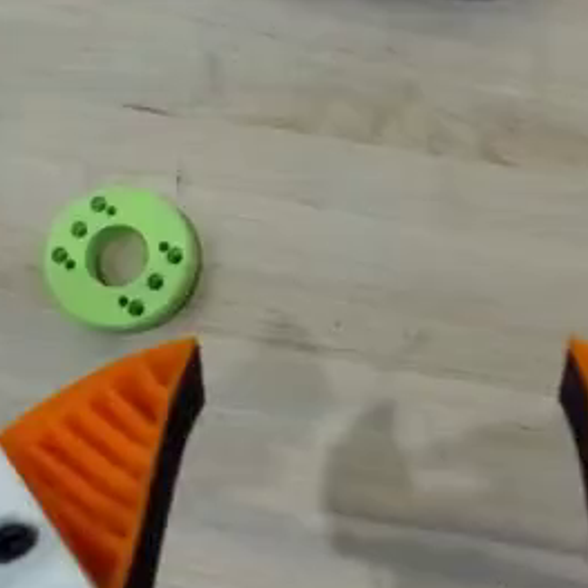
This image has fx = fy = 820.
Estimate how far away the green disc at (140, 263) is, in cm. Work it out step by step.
True span ≈ 9.0 cm
Edges: (49, 241), (196, 278)
Apparent span = √((196 - 49)² + (278 - 241)²) = 152 px
Distance = focal length × true span / apparent span = 820 × 9.0 / 152 = 48.6 cm
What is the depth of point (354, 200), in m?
0.500
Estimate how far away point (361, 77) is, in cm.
51.3
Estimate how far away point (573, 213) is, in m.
0.493
